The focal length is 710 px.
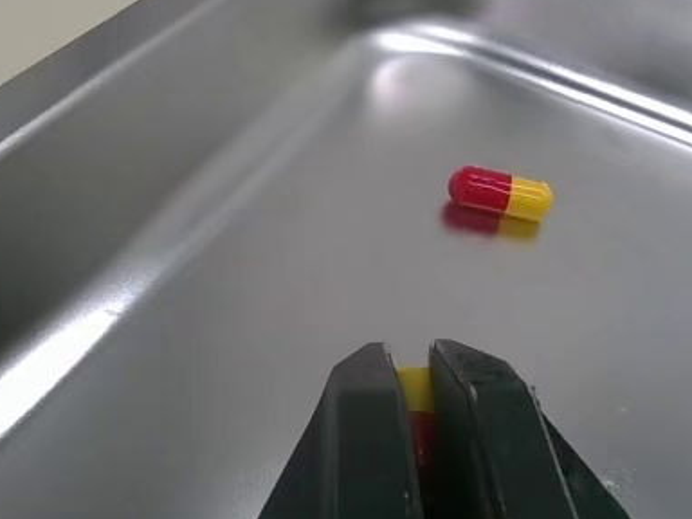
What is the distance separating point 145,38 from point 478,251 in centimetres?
6.6

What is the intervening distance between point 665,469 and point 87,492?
0.259ft

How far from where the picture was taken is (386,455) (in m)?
0.066

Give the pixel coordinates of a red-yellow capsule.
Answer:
(415,397)

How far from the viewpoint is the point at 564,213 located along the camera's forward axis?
13.3 centimetres

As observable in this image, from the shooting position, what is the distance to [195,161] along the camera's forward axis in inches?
4.97

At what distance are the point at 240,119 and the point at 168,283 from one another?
3.8cm

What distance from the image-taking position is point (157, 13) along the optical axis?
122 mm

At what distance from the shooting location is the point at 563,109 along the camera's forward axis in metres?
0.154

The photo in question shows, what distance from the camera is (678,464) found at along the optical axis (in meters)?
0.099

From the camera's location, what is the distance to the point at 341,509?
6.0 cm

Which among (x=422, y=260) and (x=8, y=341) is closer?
(x=8, y=341)

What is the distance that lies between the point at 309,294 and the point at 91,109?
43mm

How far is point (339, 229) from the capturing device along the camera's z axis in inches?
4.92

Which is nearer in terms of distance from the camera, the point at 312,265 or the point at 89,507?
the point at 89,507

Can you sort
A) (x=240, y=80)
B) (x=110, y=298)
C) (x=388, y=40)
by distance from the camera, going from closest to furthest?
(x=110, y=298)
(x=240, y=80)
(x=388, y=40)

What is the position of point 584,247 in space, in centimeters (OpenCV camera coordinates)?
(4.3, -0.2, 12.7)

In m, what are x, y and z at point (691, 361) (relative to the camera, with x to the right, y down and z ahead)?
(0.055, 0.016, 0.112)
